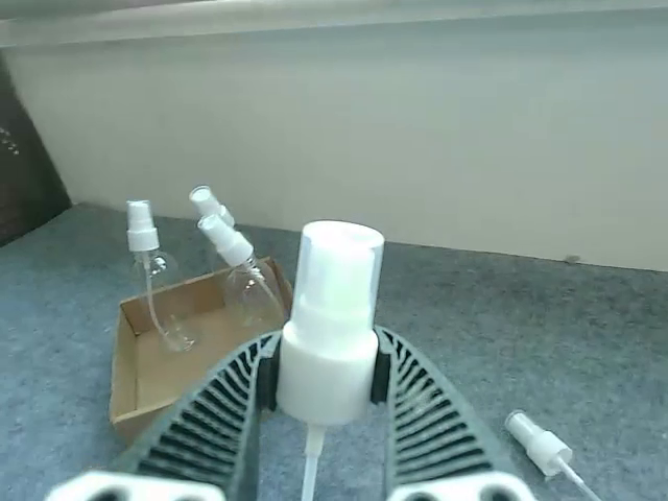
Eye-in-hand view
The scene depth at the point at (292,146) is 538 mm.
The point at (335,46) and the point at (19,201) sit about 556 mm from each other.
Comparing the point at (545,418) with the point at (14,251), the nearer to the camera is the point at (545,418).
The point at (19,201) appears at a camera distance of 706 mm.
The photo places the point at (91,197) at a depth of 734 mm.
